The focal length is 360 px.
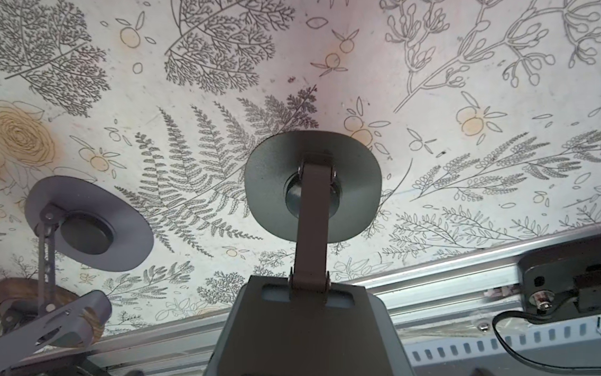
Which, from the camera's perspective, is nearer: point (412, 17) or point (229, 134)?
point (412, 17)

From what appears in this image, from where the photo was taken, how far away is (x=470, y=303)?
10.74 inches

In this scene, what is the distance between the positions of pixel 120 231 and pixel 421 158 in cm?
20.7

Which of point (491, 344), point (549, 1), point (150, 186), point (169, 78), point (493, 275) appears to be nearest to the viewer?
point (549, 1)

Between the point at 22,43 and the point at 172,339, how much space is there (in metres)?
0.26

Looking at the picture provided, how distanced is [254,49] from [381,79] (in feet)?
0.20

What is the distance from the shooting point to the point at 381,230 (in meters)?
0.23

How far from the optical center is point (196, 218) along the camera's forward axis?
0.24 m

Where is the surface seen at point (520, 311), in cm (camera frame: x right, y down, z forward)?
(16.1, 8.4, 25.5)

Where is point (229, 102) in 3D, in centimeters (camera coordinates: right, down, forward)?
(-3.7, -4.2, 18.7)

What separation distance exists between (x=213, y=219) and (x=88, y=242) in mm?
93

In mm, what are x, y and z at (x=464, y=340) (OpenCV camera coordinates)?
(141, 121, 299)

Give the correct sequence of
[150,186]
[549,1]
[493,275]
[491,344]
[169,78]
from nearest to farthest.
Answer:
[549,1] → [169,78] → [150,186] → [493,275] → [491,344]

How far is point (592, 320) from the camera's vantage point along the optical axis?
0.27m

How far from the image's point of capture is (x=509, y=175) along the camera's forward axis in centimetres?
20.1

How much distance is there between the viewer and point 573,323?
0.27 m

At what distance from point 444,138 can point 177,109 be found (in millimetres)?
144

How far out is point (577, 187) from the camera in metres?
0.20

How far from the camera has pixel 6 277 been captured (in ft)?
0.98

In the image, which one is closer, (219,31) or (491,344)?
(219,31)

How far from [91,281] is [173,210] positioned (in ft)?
0.39

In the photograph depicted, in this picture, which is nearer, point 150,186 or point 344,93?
point 344,93

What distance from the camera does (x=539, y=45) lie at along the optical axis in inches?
6.23
